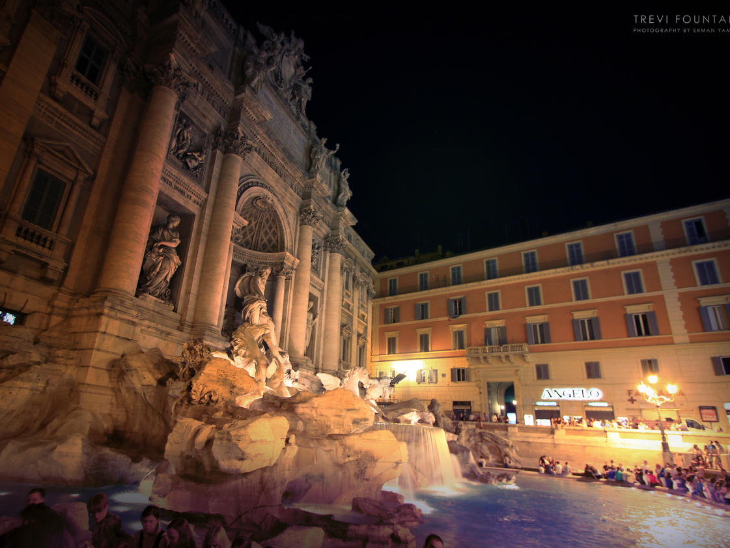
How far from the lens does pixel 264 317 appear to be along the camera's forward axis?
14831 mm

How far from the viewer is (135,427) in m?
8.79

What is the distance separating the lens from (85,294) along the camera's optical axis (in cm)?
1006

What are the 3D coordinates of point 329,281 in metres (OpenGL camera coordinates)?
(-1.95, -0.39, -22.56)

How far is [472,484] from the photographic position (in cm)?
1258

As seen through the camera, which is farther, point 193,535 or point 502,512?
point 502,512

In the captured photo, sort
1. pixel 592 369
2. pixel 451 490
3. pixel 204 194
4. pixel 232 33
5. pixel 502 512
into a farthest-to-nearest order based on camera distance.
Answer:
pixel 592 369 → pixel 232 33 → pixel 204 194 → pixel 451 490 → pixel 502 512

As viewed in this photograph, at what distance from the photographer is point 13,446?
634 cm

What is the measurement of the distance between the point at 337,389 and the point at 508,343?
66.0 ft

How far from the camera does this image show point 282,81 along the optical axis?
19774mm

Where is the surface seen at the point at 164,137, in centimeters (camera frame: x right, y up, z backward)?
(-578, 393, -1173)

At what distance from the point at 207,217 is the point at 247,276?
4279 mm

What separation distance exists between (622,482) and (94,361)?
16.5 m

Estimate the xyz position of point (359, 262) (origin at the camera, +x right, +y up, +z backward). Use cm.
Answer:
(-42, 80, -3016)

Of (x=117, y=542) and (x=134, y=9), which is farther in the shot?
(x=134, y=9)

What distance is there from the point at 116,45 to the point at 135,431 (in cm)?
1067

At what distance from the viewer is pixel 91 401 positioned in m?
8.55

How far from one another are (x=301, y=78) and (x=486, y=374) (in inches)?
810

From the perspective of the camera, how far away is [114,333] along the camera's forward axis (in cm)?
937

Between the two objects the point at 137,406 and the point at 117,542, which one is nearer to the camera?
the point at 117,542

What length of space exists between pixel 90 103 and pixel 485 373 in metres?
24.5

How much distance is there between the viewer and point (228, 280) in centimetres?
1604

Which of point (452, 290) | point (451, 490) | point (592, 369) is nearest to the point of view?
point (451, 490)
